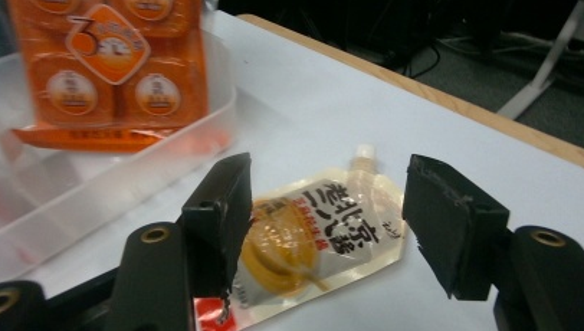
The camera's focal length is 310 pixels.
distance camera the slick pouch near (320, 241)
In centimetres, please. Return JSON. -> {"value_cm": 21.0}
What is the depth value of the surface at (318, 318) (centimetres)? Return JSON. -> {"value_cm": 19.1}
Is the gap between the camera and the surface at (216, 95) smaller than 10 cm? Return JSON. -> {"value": false}
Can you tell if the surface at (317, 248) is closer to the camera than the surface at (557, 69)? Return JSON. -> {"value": true}
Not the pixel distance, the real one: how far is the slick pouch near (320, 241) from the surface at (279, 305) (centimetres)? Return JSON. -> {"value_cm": 4.8}
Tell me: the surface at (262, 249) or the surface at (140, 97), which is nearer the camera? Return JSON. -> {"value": "surface at (262, 249)"}
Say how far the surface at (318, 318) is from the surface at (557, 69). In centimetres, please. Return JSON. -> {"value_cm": 186.1}
